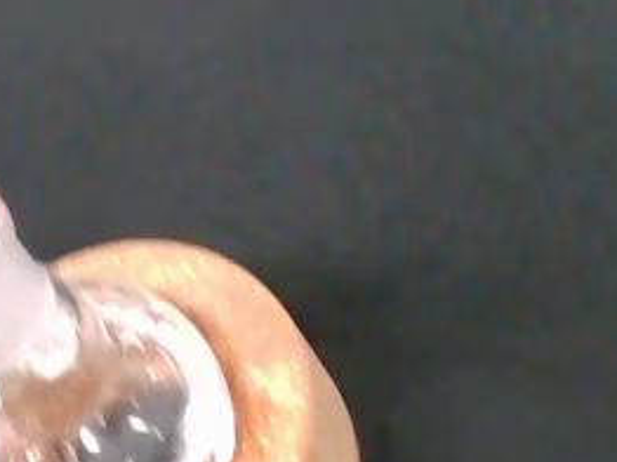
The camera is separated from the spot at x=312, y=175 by 30.7 cm.
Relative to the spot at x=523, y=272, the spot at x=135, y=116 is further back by 5.3 cm.
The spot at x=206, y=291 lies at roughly 26.0 cm from the camera.
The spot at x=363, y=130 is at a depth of 30.9 cm.
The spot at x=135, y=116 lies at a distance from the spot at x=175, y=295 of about 8.2 cm.
